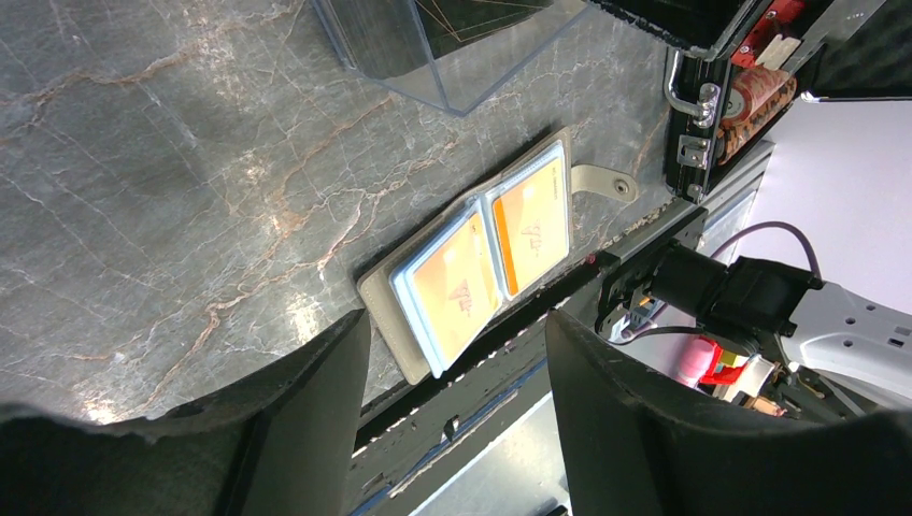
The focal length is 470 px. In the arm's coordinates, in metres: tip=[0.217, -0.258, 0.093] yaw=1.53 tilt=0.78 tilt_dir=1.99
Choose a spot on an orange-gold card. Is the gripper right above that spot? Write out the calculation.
Orange-gold card: at (530, 206)
Where the gripper would land: (325, 222)
Gap right in the image ~ 0.125 m
Gap up in the image ~ -0.028 m, ignoring height (the point only appears above the landing spot because of the viewpoint)
Image right, in the arm's axes = (cos(yaw), sin(yaw)) = (cos(1.53), sin(1.53)) = (0.041, 0.999)
Image up, in the arm's axes = (-sin(yaw), cos(yaw)) = (-0.999, 0.041)
Move = gap right * image right + gap up * image up = 0.125 * (0.041, 0.999) + (-0.028) * (-0.999, 0.041) = (0.033, 0.124) m
Target = tip + move = (0.217, -0.258) + (0.033, 0.124) = (0.250, -0.134) m
Length of the move = sqrt(0.033**2 + 0.124**2) = 0.128 m
Lined up (within 0.02 m)? 0.128 >= 0.02, so no
